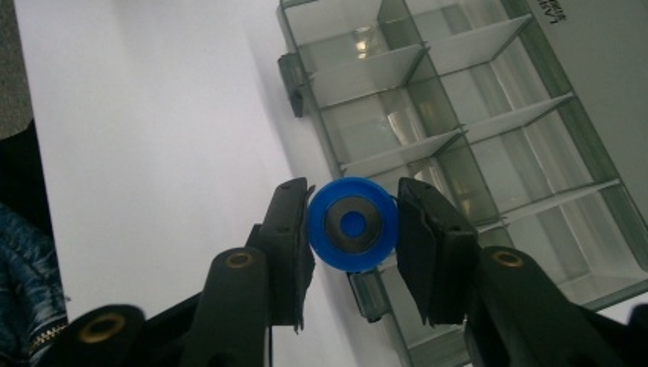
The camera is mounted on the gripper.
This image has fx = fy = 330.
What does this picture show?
A black two-fingered gripper holds a round blue object with a grey ring over a white surface, next to a clear plastic container with compartments.
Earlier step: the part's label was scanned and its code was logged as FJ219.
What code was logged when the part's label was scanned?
FJ219
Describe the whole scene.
Two dark gripper fingers reach in from the bottom of the view and hold a round blue piece with a grey ring on its face. Behind it, a clear plastic organizer with several compartments lies at an angle on a white surface. At the left edge there is some dark blue fabric with a zipper, and a bit of grey floor.
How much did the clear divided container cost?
I can't tell what the container cost from a photo.
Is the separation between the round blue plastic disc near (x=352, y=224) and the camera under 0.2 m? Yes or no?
Yes.
